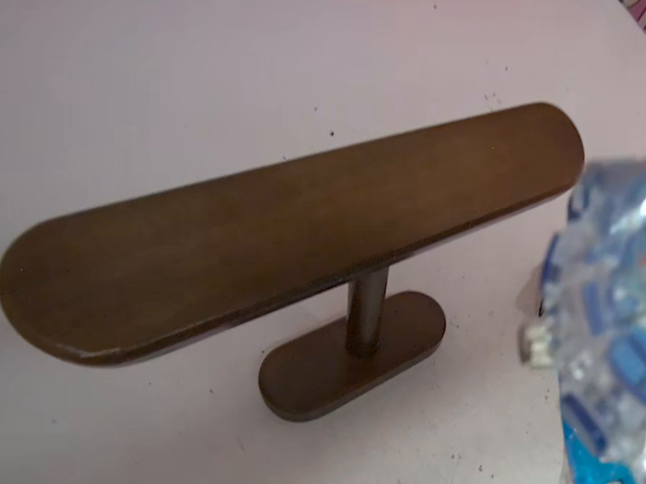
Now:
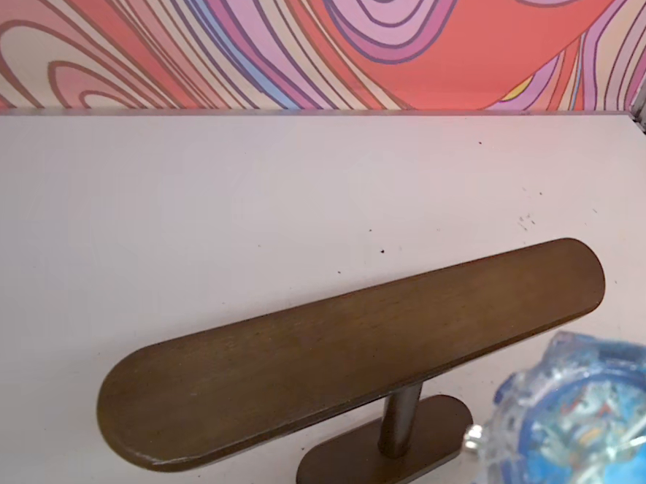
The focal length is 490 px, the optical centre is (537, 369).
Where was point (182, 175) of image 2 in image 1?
[81, 40]
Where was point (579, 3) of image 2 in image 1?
out of view
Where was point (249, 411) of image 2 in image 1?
[188, 295]
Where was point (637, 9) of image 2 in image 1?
out of view
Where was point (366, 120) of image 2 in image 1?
out of view
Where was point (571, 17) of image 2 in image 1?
out of view
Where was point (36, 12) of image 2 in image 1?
out of view
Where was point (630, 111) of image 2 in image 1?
out of view
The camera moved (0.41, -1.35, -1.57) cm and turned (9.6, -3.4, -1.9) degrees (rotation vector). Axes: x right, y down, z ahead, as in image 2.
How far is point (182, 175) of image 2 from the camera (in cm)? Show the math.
In image 1: (81, 40)
Lens distortion: small, but non-square pixels can throw off triangulation
Depth by eye ≈ 43.1 cm
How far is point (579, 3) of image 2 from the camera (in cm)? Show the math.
In image 1: out of view, so can't triangulate
Depth by eye ≈ 64.9 cm
